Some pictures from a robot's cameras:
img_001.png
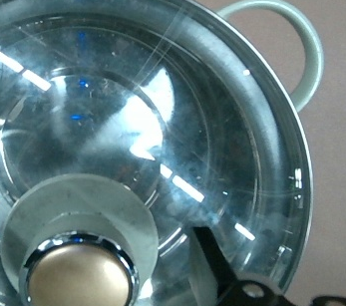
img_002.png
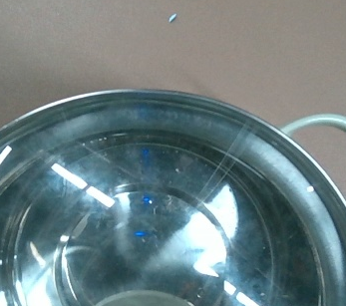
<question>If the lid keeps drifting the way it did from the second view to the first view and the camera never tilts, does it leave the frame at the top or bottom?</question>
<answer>top</answer>
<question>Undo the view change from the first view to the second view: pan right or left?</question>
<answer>right</answer>
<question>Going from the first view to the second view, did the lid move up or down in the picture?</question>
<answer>down</answer>
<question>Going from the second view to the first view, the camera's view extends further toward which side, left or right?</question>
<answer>right</answer>
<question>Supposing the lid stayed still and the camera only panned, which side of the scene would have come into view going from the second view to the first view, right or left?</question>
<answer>right</answer>
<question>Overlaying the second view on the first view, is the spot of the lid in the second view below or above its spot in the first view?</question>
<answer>below</answer>
